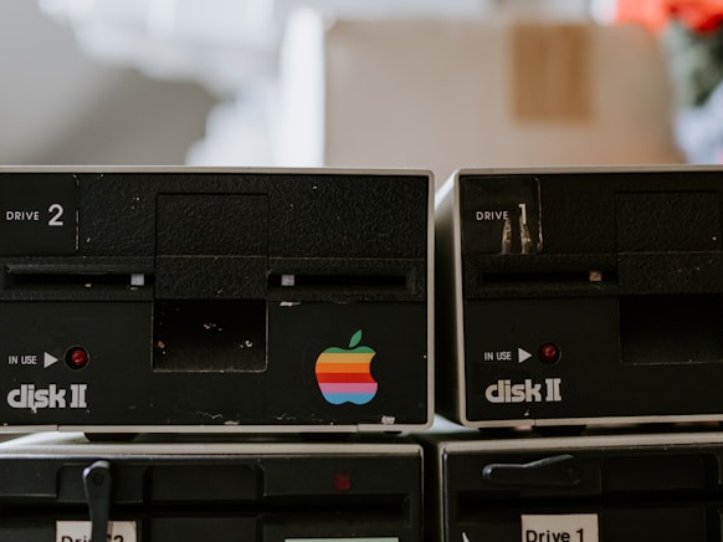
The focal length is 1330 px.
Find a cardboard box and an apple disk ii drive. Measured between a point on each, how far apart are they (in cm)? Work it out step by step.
Cardboard box: pixel (470, 93), depth: about 74.9 cm
Apple disk ii drive: pixel (206, 301), depth: about 46.7 cm
Gap in the image plane: about 14.4 cm
Depth gap = 74.9 - 46.7 = 28.2 cm
Total distance = sqrt(gap in the image plane^2 + depth gap^2) = sqrt(14.4^2 + 28.2^2) = 31.7 cm
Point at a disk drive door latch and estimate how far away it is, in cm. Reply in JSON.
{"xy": [97, 506], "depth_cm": 44.4}
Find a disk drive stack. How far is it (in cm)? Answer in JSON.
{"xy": [426, 374], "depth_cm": 46.0}
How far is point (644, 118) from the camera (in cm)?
76.2
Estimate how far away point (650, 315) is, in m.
0.483
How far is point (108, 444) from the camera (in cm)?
45.9
